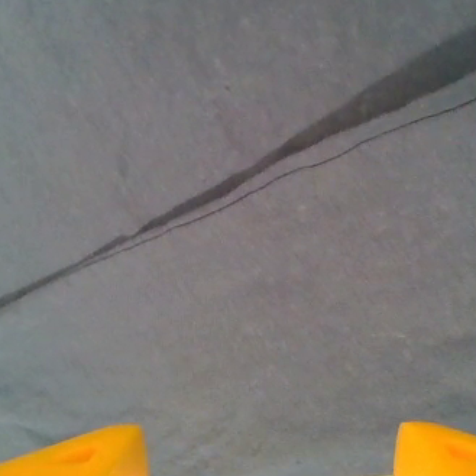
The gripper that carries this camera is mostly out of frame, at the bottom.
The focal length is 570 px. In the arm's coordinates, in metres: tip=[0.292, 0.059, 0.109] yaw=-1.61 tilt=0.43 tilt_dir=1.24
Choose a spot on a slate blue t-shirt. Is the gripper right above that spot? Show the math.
Slate blue t-shirt: at (238, 64)
Where the gripper would land: (393, 253)
Error right in the image ≈ -0.051 m
Error up in the image ≈ 0.057 m
Image right, in the arm's axes = (cos(yaw), sin(yaw)) = (cos(-1.61), sin(-1.61)) = (-0.039, -0.999)
Image up, in the arm's axes = (-sin(yaw), cos(yaw)) = (0.999, -0.039)
Move = error right * image right + error up * image up = -0.051 * (-0.039, -0.999) + 0.057 * (0.999, -0.039) = (0.059, 0.049) m
Target = tip + move = (0.292, 0.059) + (0.059, 0.049) = (0.351, 0.108) m
Length of the move = sqrt(0.059^2 + 0.049^2) = 0.077 m
Lined up (within 0.02 m)? 0.077 >= 0.02, so no
